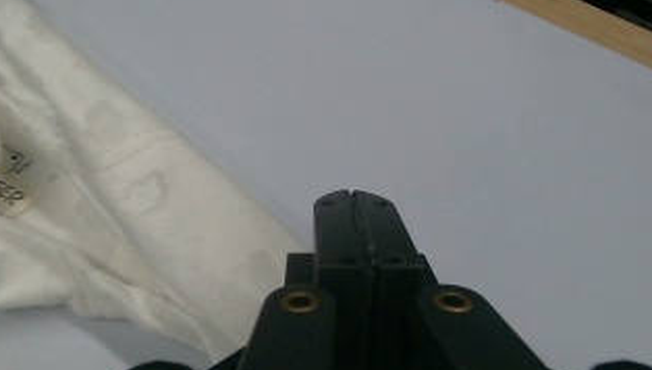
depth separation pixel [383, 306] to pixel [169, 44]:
12 cm
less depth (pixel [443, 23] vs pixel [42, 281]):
pixel [42, 281]
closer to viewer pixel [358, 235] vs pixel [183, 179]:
pixel [358, 235]
